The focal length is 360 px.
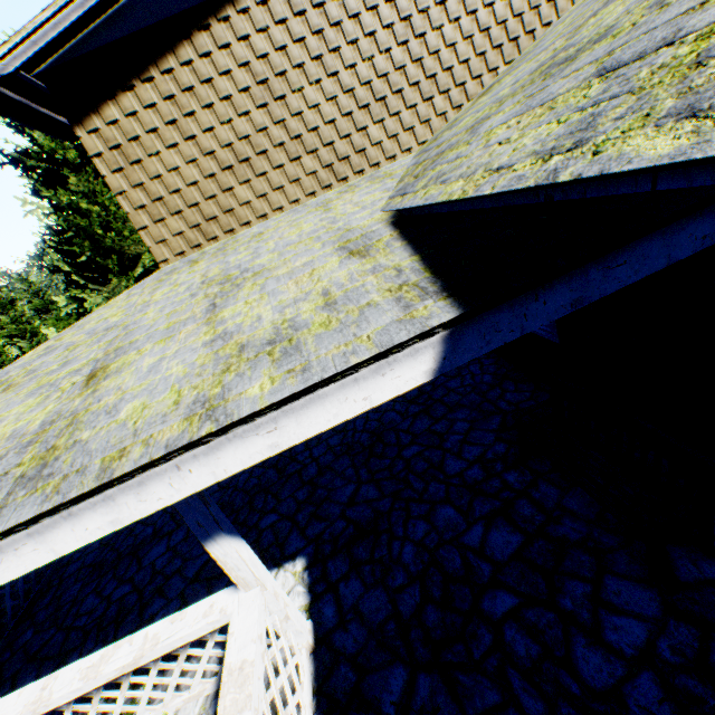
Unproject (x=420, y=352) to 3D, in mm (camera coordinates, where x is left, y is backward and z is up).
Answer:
(-382, -2164, 30)

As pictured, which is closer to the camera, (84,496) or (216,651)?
(84,496)

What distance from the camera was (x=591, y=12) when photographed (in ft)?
13.6

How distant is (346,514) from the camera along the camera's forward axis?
16.7 ft

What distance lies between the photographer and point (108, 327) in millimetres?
4438

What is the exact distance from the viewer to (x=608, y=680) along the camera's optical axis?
2.66 meters

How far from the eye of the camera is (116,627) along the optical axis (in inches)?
195

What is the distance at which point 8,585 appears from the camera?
19.4 ft

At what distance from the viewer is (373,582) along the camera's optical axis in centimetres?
405

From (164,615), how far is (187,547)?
3.54 ft

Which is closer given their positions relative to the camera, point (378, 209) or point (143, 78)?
point (378, 209)

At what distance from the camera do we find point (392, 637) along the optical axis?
11.4ft

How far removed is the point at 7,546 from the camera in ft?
6.82

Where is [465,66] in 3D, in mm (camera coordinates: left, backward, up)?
(-1853, -6145, 5002)

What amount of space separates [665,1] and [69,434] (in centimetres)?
498

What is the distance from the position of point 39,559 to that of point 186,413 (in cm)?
121

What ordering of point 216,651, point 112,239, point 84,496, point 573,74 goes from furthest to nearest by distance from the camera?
point 112,239
point 216,651
point 573,74
point 84,496

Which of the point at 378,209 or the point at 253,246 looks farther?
the point at 253,246

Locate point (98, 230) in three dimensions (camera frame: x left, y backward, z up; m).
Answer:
(10.94, -15.12, 5.36)

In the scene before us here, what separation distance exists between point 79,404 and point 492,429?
197 inches

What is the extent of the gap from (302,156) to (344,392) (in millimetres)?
5472

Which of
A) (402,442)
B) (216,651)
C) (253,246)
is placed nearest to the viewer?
(216,651)

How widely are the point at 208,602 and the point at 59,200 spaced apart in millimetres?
18285
